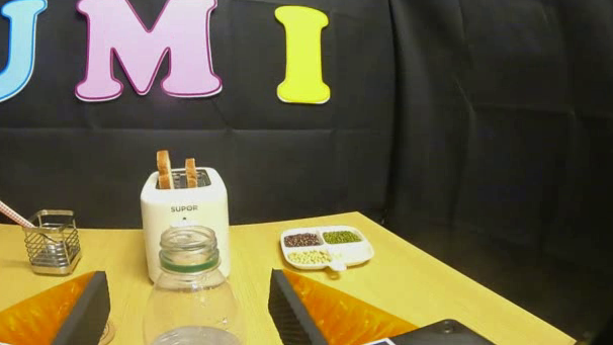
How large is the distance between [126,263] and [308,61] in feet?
2.25

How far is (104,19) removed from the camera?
581mm

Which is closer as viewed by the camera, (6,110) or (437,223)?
(6,110)

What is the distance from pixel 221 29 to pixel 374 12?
19.55 inches

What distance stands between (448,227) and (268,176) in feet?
1.82

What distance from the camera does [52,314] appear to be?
0.08 m

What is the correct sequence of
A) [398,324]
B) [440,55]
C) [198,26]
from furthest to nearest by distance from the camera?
[440,55] → [198,26] → [398,324]

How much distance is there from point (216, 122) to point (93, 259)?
17.66 inches

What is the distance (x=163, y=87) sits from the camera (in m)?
0.68

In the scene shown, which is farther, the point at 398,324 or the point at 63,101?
the point at 63,101

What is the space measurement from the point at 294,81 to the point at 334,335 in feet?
2.58

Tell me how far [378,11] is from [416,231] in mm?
760

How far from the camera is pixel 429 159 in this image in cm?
93.7

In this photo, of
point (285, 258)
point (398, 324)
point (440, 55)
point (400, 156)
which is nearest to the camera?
point (398, 324)

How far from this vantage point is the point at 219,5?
0.70 meters

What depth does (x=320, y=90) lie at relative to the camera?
2.793ft

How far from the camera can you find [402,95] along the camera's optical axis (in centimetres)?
97.4

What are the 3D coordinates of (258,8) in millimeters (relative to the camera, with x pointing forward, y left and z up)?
(744, 95, 474)

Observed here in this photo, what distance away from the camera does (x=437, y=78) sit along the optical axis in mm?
885

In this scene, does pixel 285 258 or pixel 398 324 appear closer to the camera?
pixel 398 324

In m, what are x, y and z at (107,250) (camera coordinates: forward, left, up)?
(0.494, 0.335, -0.169)

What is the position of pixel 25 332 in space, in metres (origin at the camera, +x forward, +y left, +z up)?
(0.065, 0.079, -0.063)

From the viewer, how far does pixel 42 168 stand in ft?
1.93
